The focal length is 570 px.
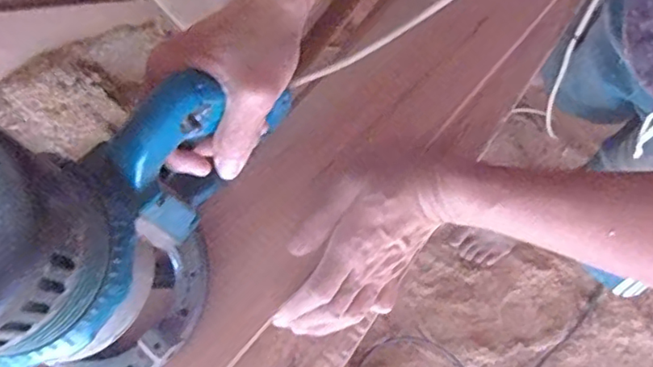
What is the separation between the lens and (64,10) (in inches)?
39.95

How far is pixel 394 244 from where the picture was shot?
42.6 cm

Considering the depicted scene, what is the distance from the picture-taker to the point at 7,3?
967 millimetres

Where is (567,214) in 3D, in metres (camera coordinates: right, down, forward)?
(0.147, 0.018, 0.353)

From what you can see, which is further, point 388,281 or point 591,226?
point 388,281

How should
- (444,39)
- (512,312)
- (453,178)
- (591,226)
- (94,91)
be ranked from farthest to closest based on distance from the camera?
(512,312) > (94,91) > (444,39) > (453,178) > (591,226)

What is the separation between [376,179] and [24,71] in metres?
0.847

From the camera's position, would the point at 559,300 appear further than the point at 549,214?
Yes

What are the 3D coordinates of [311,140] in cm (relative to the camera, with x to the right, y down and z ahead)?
(-1.3, -3.5, 45.5)

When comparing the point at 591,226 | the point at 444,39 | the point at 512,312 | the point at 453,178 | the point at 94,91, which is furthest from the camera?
the point at 512,312

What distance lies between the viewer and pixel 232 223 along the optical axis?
441 millimetres

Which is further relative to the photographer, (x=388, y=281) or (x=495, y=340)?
(x=495, y=340)

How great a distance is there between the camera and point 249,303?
429 mm

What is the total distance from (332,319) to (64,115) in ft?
2.701

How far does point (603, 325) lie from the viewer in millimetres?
1159

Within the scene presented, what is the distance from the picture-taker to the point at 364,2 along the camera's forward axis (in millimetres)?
531

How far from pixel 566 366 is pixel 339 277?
905mm

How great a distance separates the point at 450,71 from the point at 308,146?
138mm

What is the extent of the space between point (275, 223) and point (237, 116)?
0.121 metres

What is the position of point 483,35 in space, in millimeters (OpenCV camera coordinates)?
(134, -127, 486)

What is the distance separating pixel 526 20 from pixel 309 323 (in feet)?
1.043

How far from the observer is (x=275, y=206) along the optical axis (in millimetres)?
447

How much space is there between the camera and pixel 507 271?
1.186 m
